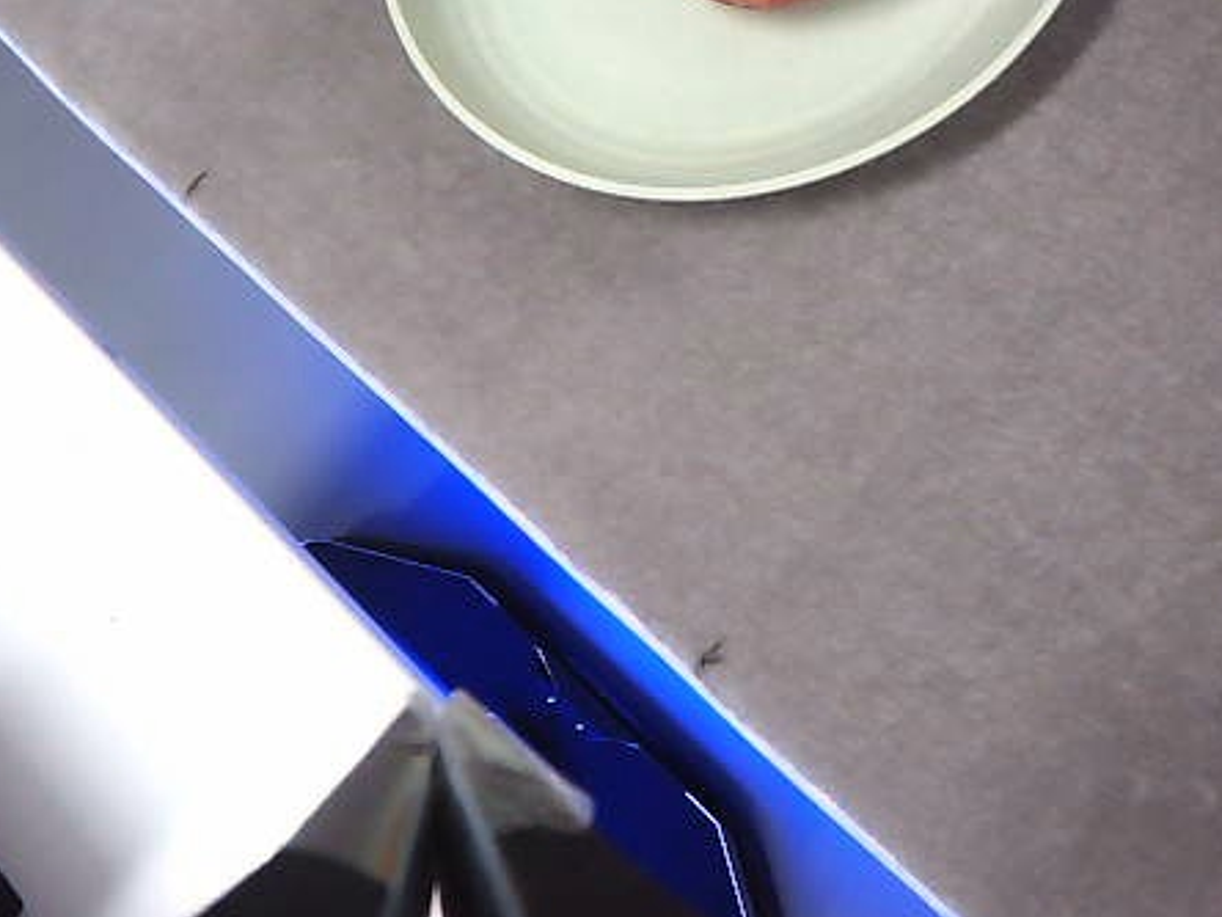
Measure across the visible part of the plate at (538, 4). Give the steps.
True size ≈ 17.5 cm
Edge pixels: (394, 19), (1047, 19)
Size in the image = 1047 − 394 = 653 px
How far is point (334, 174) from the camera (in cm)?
38.6
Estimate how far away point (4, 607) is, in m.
0.39
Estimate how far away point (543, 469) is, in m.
0.35
